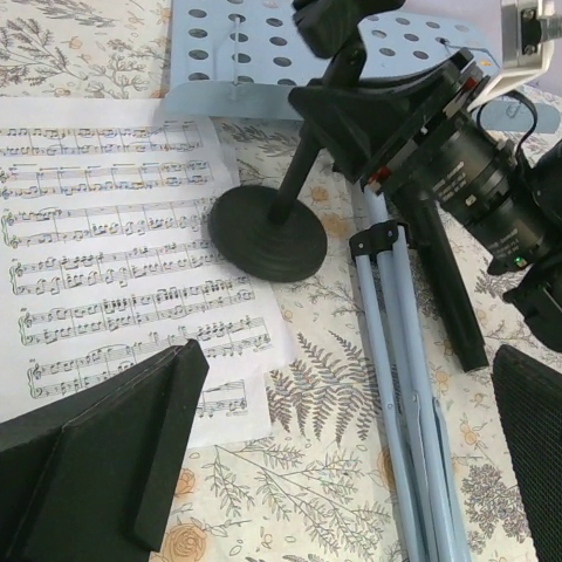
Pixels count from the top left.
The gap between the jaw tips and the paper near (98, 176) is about fifteen inches.
